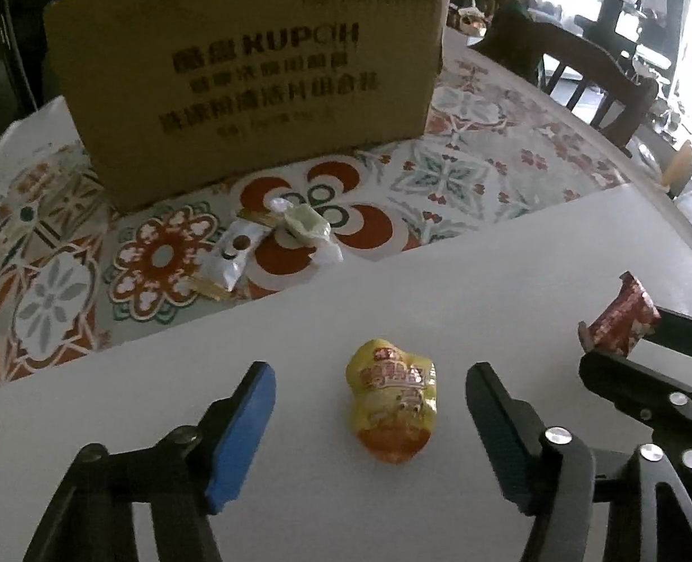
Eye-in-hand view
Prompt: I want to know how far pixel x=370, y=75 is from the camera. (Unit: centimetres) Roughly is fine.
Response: The camera sees pixel x=370, y=75 at a depth of 18 centimeters.

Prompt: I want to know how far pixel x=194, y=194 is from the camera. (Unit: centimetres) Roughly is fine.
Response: The camera sees pixel x=194, y=194 at a depth of 21 centimeters.

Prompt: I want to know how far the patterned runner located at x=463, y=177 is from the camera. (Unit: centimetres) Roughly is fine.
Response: The camera sees the patterned runner located at x=463, y=177 at a depth of 21 centimeters.

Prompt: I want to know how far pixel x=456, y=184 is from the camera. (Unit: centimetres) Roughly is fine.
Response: The camera sees pixel x=456, y=184 at a depth of 21 centimeters.

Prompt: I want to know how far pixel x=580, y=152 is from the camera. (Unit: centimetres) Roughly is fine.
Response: The camera sees pixel x=580, y=152 at a depth of 25 centimeters.

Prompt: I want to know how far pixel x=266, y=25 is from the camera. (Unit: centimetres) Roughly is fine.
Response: The camera sees pixel x=266, y=25 at a depth of 14 centimeters.

